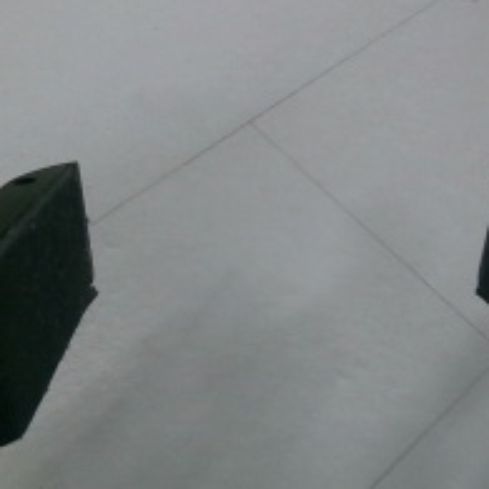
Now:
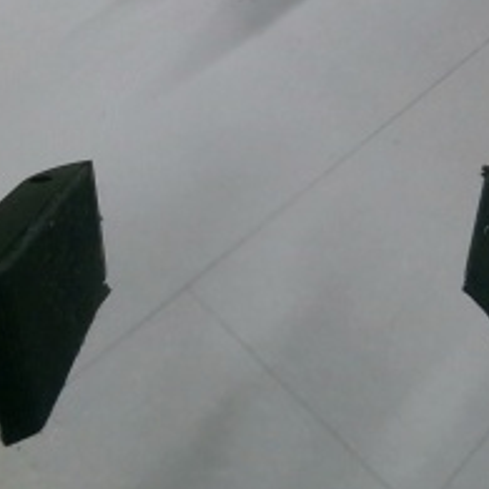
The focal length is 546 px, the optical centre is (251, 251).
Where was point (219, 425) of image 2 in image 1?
[284, 256]
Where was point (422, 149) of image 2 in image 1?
out of view
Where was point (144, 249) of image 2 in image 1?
[200, 85]
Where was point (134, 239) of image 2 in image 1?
[189, 76]
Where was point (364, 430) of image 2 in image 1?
[441, 270]
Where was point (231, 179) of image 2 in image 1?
[295, 25]
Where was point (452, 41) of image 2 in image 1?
out of view
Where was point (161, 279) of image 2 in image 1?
[219, 115]
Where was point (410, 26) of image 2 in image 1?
out of view
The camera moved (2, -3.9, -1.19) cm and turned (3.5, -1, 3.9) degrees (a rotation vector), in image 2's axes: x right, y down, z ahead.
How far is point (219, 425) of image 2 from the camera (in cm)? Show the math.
In image 1: (284, 256)
Lens distortion: small
With the camera's turn undone = (284, 256) rotated by (-3.5, 1, -3.9) degrees = (295, 287)
Disparity in y = 287 - 425 = -138 px
Pixels from centre = 287 - 251 = 36 px
Depth = (focal length · move down - pixels from centre · move ahead) / disparity = (546 · (-3.9) - 36 · (-1.19)) / (-138) = (-2129.4 - (-42.84)) / (-138) = -2086.56 / (-138) = 15.1 cm
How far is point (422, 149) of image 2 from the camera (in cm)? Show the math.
In image 1: out of view, so can't triangulate
Estimated depth ≈ 19.9 cm
